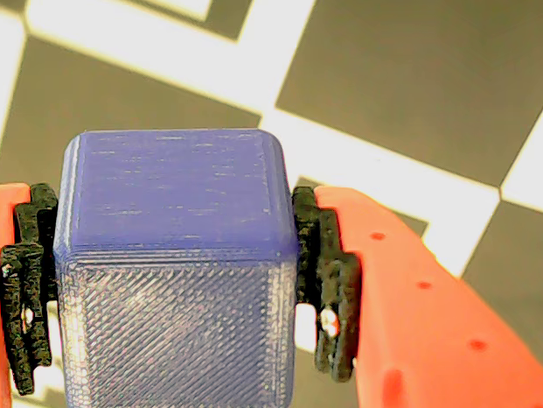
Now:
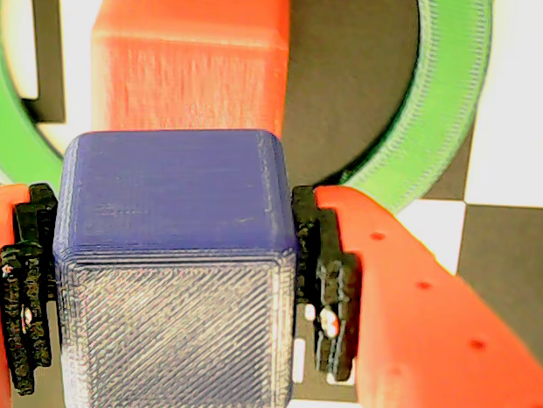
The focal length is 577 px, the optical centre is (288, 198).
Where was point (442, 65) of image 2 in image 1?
out of view
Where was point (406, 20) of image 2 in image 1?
out of view
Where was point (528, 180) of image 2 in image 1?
out of view
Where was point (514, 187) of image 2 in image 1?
out of view
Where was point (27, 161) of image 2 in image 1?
out of view
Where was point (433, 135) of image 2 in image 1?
out of view
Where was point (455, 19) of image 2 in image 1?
out of view
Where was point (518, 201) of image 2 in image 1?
out of view
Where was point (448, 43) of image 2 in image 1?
out of view
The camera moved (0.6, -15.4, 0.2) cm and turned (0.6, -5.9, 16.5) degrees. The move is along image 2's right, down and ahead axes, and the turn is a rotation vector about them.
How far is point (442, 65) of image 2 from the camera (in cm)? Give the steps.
Match in image 1: out of view, so can't triangulate
Depth ≈ 9.5 cm
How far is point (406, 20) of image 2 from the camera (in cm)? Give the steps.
Match in image 1: out of view, so can't triangulate
Depth ≈ 9.4 cm
